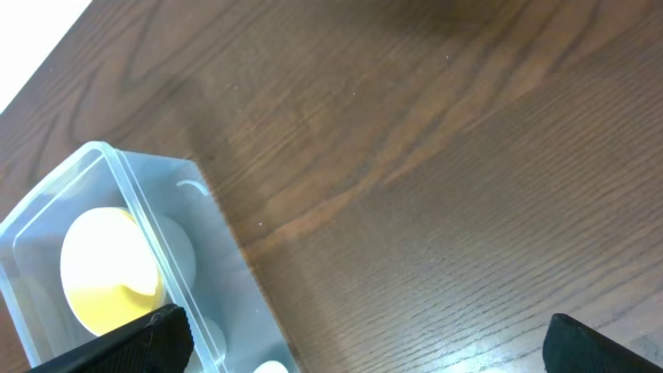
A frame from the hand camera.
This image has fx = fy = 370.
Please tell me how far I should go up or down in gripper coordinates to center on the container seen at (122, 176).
down by 26 millimeters
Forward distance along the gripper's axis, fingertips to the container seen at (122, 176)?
190 millimeters
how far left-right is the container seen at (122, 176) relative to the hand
left by 183 millimeters
